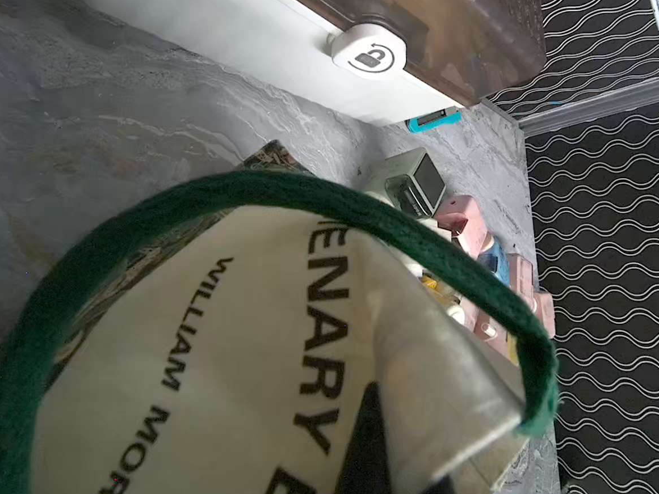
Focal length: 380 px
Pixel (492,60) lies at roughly 28.9 cm from the camera.
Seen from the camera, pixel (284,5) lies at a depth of 23.3 cm.
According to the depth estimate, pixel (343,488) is 6.8 cm from the camera.
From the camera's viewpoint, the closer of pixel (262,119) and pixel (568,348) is pixel (262,119).
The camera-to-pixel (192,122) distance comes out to 31.8 cm.
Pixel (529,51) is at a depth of 28.4 cm.
